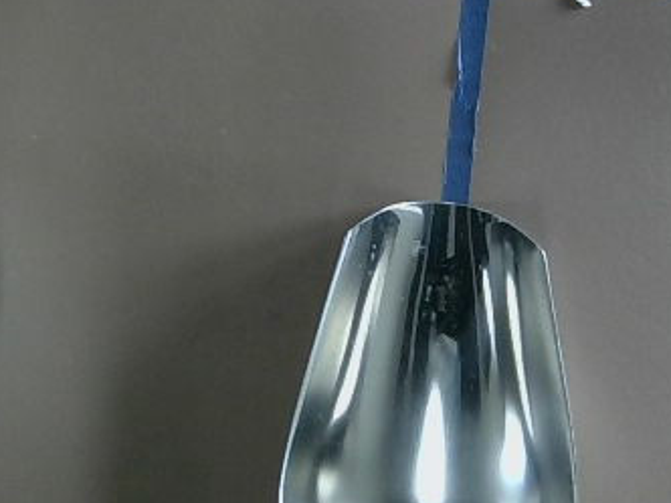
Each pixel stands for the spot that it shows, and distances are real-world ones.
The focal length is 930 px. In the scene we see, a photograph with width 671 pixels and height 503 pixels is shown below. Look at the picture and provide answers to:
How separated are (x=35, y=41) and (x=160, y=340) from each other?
0.125m

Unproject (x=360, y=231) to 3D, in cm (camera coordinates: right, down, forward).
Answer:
(0.9, -0.7, 33.3)

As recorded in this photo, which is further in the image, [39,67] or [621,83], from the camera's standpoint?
[39,67]

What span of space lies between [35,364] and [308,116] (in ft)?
0.471

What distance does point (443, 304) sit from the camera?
1.085 feet

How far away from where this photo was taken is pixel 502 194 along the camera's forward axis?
1.131 ft

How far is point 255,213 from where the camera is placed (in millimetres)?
355

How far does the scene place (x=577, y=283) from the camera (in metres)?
0.345

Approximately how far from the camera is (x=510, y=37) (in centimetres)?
33.9

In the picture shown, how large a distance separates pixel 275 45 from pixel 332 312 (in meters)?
0.103

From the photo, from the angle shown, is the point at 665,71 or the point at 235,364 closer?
the point at 665,71

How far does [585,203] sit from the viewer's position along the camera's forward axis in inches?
13.46

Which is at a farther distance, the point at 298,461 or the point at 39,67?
the point at 39,67

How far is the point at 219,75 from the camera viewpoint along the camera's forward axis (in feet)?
1.153

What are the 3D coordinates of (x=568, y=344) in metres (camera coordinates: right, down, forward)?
(0.086, 0.034, 0.348)

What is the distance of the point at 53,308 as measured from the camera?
36.7cm

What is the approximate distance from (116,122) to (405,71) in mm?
112

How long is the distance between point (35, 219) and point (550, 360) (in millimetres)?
201

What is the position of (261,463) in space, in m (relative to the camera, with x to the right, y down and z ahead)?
(-0.028, 0.080, 0.363)

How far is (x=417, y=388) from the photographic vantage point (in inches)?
12.89

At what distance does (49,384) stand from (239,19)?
0.159 m
